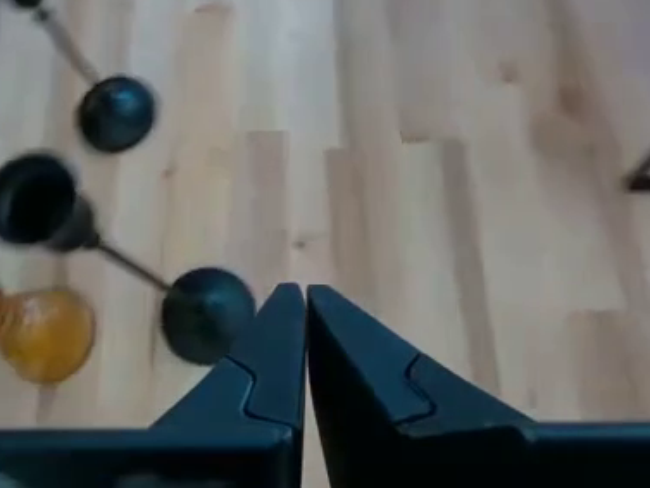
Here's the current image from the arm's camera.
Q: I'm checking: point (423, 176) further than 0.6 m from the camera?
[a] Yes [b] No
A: [b]
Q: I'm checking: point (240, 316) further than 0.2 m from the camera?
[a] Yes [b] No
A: [a]
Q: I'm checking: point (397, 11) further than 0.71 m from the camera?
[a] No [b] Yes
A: [a]
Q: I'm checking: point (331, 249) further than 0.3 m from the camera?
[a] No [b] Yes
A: [b]
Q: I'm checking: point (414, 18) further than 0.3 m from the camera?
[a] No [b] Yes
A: [b]
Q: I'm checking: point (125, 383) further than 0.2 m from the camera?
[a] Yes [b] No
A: [a]
